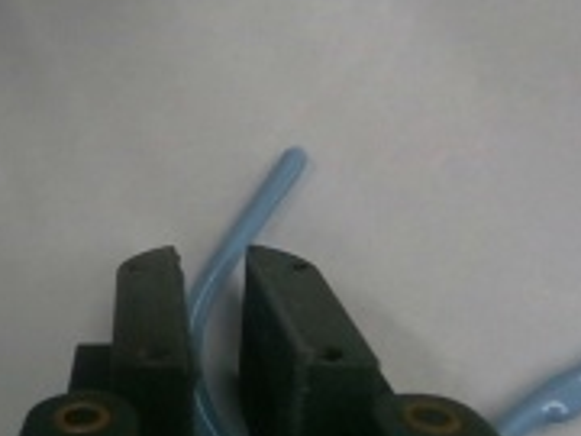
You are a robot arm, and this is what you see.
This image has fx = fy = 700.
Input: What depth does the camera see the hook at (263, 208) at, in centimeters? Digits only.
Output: 12
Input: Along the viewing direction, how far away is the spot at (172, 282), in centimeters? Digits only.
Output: 9
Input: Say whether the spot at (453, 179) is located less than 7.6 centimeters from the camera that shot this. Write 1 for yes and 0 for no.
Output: 0
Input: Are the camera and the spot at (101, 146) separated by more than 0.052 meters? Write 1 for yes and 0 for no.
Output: 1
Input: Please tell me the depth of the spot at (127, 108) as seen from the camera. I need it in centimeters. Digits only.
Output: 13
